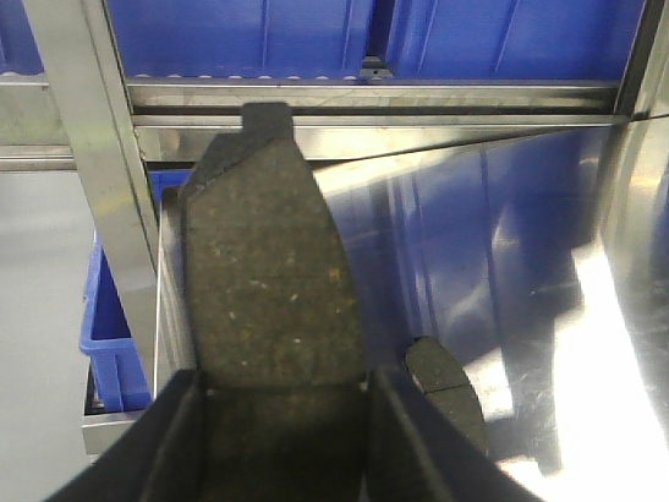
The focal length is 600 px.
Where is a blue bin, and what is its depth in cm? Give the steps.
Pixel: (448, 33)
Edge pixels: (389, 35), (635, 35)
Span in pixels = 635 - 389 = 246 px
Real span ≈ 27.6 cm
Distance from the camera = focal length * real span / span in pixels = 600 * 27.6 / 246 = 67.3 cm
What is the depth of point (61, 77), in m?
0.564
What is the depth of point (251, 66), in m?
0.738
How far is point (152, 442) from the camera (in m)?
0.087
